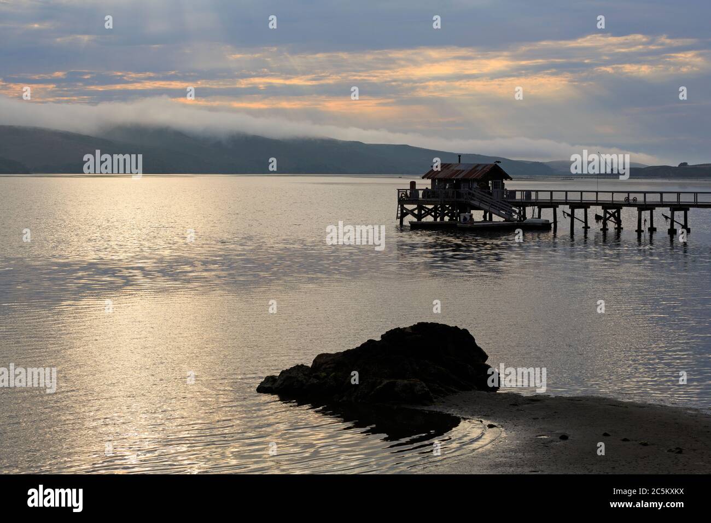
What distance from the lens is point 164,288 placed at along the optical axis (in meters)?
39.9

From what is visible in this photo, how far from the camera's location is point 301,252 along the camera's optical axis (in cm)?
6097

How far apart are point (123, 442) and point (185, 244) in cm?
5360

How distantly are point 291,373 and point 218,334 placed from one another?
324 inches

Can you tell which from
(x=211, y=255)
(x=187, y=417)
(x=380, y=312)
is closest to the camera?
(x=187, y=417)

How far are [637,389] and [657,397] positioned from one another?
3.17 ft

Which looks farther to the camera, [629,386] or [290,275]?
[290,275]

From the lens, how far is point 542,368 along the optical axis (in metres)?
23.0

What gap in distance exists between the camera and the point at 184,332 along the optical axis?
93.2ft

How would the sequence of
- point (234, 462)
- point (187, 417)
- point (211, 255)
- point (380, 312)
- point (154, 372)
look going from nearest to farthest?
point (234, 462) → point (187, 417) → point (154, 372) → point (380, 312) → point (211, 255)

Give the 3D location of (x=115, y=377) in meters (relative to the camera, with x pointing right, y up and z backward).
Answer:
(-6.63, -3.21, -21.89)

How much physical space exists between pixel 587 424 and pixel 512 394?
3.18 metres

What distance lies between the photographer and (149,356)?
2462 cm

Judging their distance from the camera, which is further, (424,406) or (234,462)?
(424,406)

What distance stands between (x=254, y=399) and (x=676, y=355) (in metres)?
13.2

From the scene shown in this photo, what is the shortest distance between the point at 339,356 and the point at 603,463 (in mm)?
8260

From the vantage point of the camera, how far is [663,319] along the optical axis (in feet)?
102

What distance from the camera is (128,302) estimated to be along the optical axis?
3494cm

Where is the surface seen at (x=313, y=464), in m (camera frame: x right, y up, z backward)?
(-0.79, -3.80, -14.90)

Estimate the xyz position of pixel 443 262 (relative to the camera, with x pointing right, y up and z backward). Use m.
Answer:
(5.93, -0.06, -53.31)

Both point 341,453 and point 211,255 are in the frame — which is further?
point 211,255

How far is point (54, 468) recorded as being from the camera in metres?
14.9

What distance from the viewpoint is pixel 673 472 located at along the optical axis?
13461 millimetres
